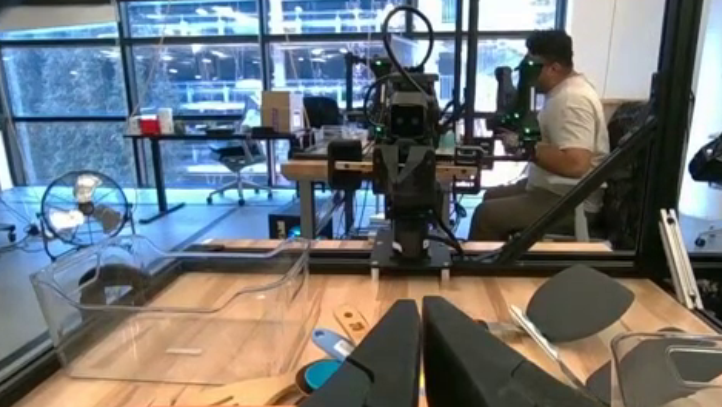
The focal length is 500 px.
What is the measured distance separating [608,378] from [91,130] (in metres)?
5.372

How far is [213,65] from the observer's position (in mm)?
4735

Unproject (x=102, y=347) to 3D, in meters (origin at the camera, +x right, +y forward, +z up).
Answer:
(-0.260, 0.500, -0.146)

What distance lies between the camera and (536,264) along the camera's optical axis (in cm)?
75.2

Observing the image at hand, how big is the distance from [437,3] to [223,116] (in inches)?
81.76

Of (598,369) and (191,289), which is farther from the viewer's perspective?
(191,289)

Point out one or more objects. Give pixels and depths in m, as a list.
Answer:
- person [568,122]: 2.031 m

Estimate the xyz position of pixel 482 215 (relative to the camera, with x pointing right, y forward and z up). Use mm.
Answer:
(576, 2340, -57)

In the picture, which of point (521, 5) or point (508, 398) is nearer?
point (508, 398)

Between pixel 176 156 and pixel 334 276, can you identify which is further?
pixel 176 156

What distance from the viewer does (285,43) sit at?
460.8cm

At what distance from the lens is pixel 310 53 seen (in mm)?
4592

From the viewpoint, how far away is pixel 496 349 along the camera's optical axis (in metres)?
0.076

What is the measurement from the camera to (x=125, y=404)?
0.452 m

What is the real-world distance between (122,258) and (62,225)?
3403 millimetres

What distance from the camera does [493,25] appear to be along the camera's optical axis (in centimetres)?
454.7

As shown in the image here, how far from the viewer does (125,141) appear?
489.7cm

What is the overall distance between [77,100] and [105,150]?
1.752 ft
